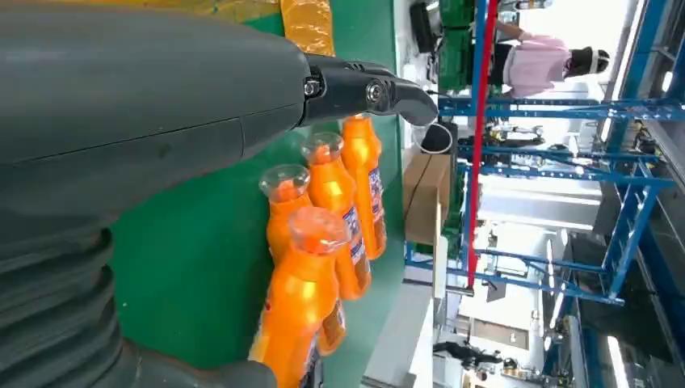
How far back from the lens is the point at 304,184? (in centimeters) about 40 centimeters
